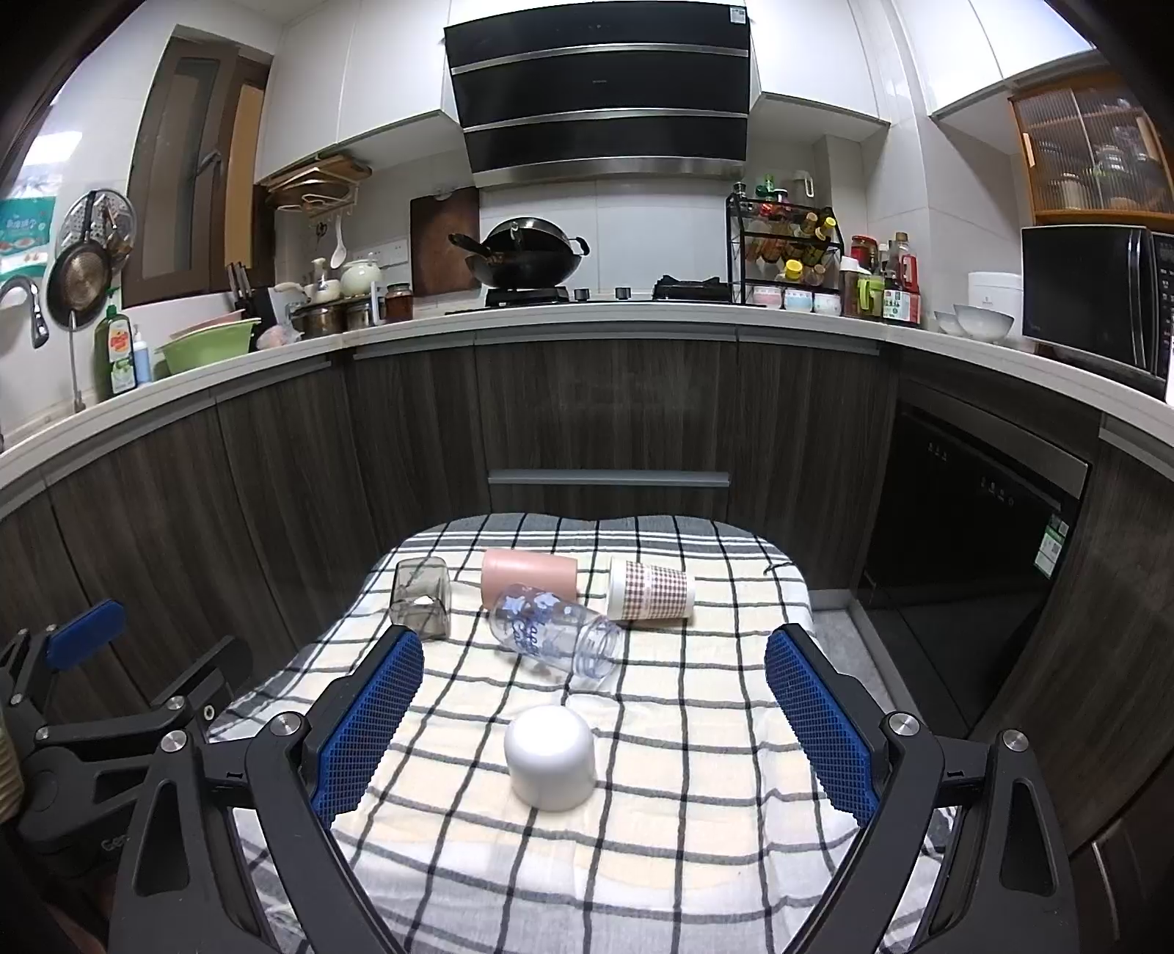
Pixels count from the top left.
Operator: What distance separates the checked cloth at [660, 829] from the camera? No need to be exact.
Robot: About 0.27 meters.
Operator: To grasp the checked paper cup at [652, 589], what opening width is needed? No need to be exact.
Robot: Approximately 0.06 meters.
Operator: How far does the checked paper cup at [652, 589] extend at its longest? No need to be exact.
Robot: close to 0.10 meters
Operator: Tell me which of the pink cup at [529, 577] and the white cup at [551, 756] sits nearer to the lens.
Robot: the white cup
